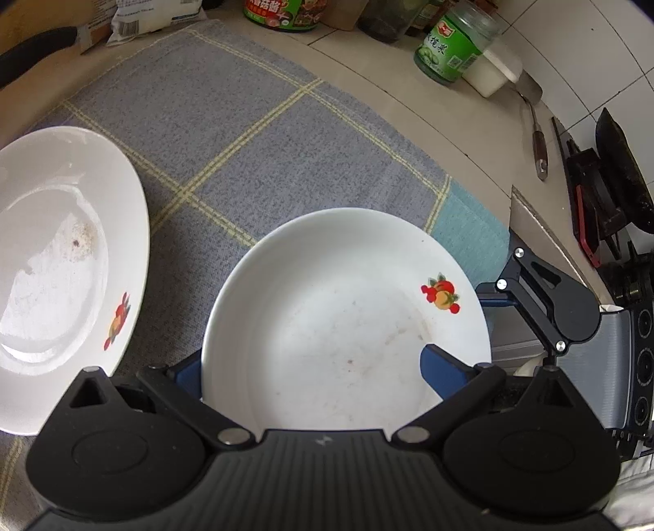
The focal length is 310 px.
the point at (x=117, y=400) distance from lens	7 centimeters.
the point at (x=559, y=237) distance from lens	34 centimeters.
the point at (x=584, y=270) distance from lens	34 centimeters.
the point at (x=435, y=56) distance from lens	30 centimeters.
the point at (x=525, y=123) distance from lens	43 centimeters.
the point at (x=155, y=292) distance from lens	15 centimeters.
